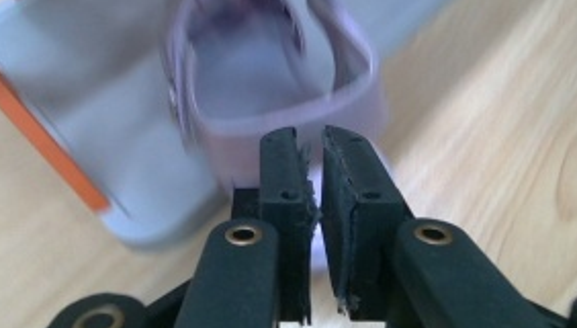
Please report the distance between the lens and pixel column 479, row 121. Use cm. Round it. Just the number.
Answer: 19
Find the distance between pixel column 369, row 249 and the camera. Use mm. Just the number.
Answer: 76
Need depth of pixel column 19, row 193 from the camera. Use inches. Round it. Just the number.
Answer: 8
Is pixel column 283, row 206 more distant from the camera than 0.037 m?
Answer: yes
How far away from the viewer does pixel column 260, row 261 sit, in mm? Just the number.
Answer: 64
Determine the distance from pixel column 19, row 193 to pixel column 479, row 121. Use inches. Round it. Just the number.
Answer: 9
